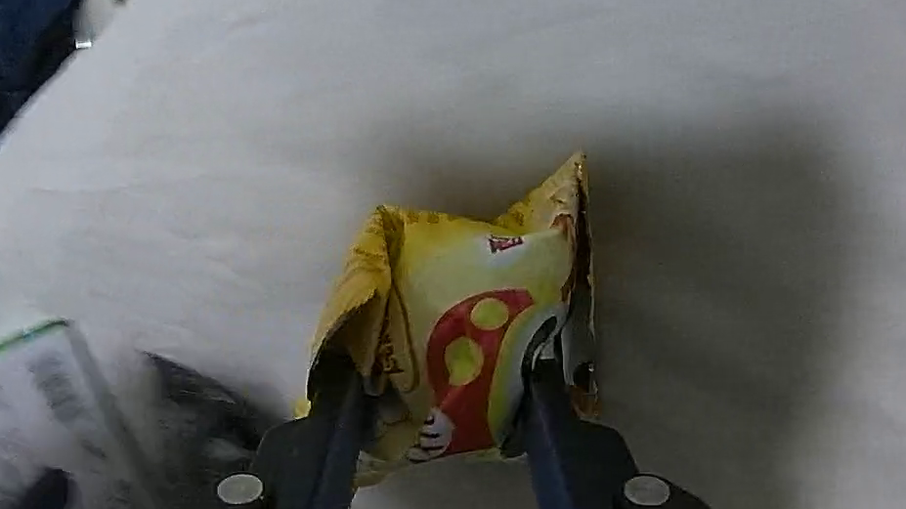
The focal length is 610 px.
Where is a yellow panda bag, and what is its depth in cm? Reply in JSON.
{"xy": [437, 304], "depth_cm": 11.1}
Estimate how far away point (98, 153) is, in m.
0.184
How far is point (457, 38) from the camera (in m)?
0.128
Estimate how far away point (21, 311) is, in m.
0.243
